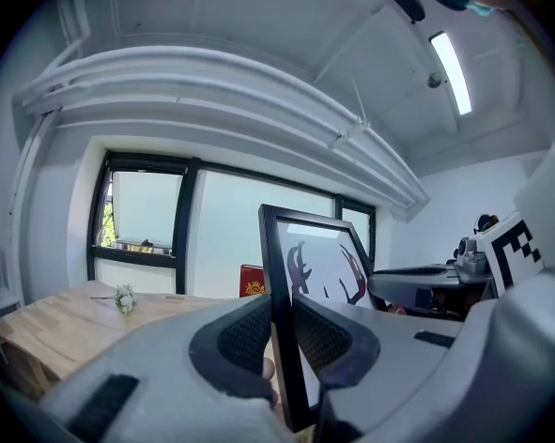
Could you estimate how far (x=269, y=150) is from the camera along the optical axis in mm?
1110

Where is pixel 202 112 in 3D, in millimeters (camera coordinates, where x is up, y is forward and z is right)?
(817, 833, -559)

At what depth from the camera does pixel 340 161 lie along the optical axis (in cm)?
137.5

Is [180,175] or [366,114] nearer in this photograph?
[180,175]

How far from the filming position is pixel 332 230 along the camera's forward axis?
0.160m

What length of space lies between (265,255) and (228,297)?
1340 mm

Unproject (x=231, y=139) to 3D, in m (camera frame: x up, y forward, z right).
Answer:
(0.637, 0.983, -0.356)

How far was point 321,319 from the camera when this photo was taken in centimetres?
6.8

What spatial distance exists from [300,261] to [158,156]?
58.89 inches

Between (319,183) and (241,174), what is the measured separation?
0.827 metres

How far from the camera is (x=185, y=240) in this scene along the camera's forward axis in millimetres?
1011

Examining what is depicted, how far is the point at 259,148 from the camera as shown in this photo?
3.518ft

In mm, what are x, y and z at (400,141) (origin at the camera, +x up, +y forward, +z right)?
(1747, 2219, 2625)

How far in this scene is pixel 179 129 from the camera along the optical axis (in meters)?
0.822

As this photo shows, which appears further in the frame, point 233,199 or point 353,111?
point 353,111

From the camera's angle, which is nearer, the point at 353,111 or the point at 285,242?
the point at 285,242

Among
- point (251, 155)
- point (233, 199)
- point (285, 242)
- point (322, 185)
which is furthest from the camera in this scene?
point (322, 185)

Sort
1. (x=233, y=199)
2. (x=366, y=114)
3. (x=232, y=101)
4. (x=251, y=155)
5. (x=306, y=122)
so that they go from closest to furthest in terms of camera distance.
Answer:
(x=232, y=101) → (x=306, y=122) → (x=251, y=155) → (x=233, y=199) → (x=366, y=114)

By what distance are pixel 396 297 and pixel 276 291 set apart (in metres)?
0.121

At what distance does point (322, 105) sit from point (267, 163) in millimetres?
624

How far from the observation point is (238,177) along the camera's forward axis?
1331mm

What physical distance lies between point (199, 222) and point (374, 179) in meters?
2.099

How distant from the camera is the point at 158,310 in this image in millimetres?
509
